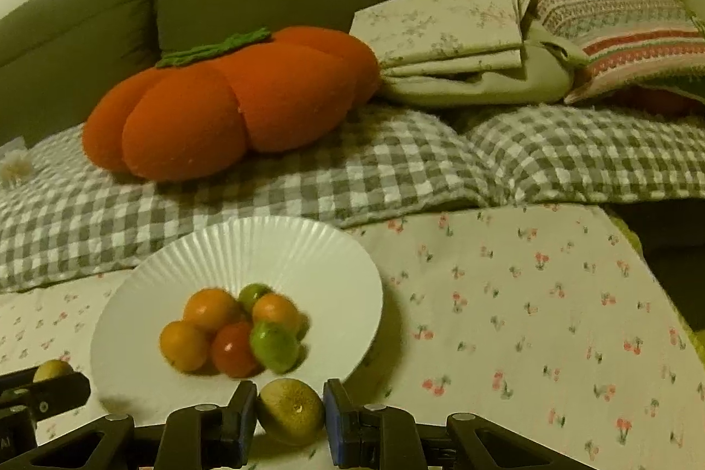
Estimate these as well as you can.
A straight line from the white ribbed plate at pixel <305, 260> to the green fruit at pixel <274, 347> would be 0.098 m long.
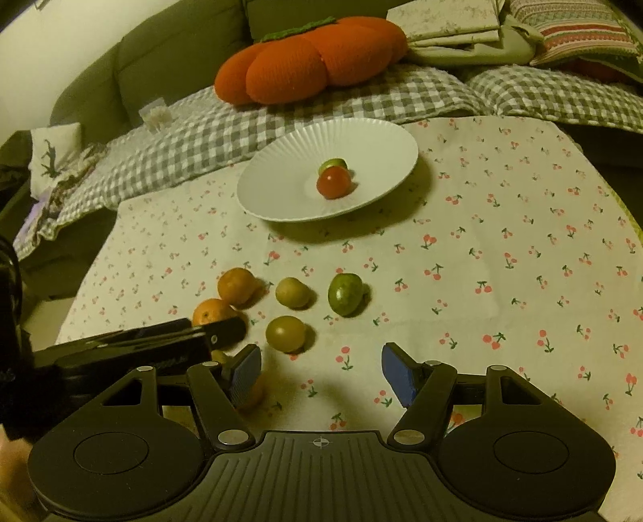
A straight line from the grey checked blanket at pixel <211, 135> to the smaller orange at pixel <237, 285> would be 0.342 m long.
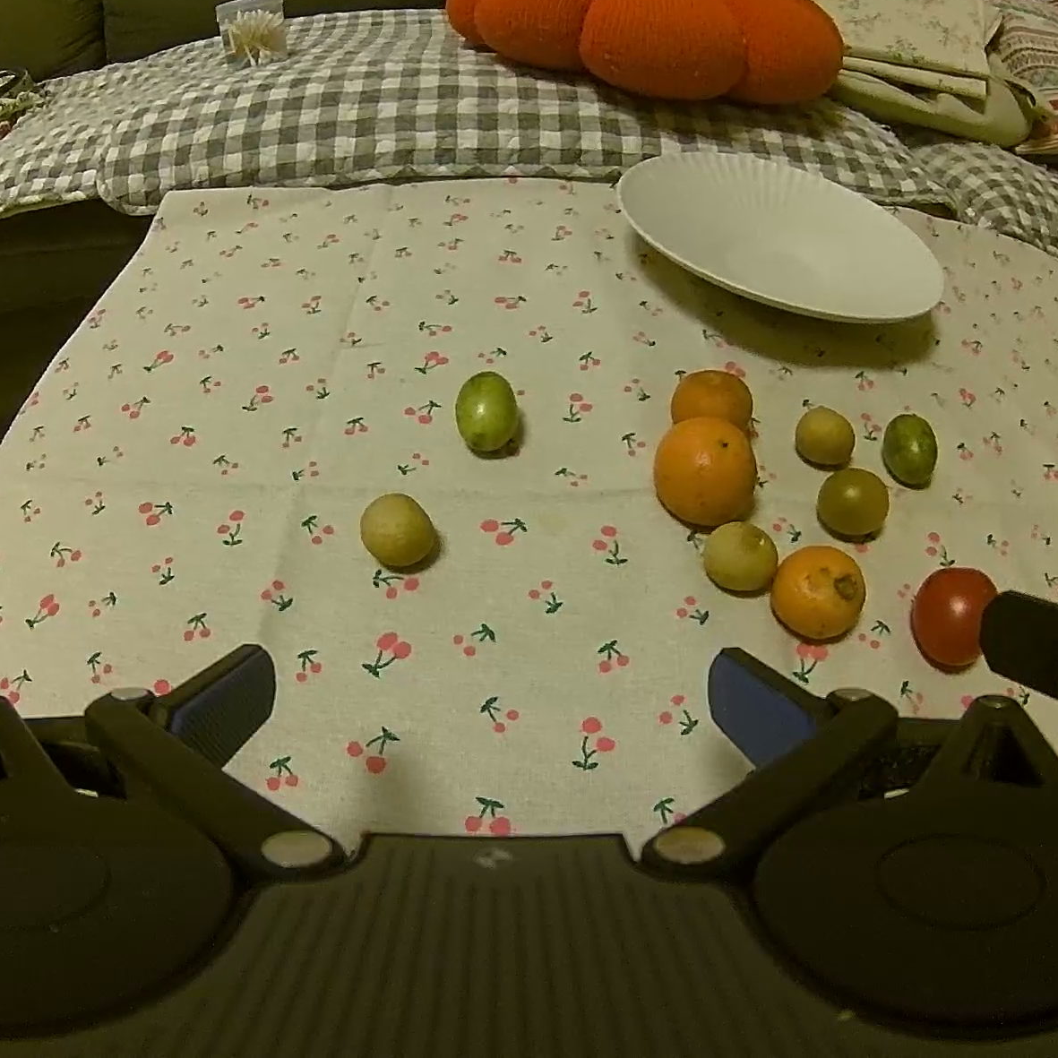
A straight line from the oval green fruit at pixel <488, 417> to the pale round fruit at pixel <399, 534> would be 0.067 m long.
